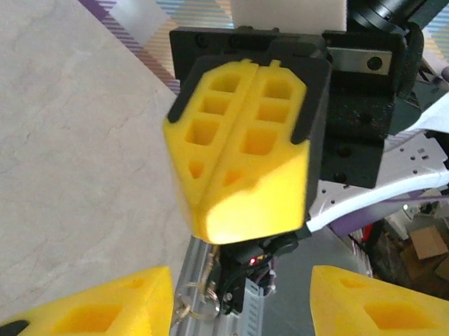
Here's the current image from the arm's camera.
My fingers vs the key seen at (190, 300): how far apart, left to right, in cm? Leave out the unit. Count right as positive. -6.2
how far ahead along the gripper direction is the key seen at (190, 300)
I need it in cm. Leave out the unit. 24.1
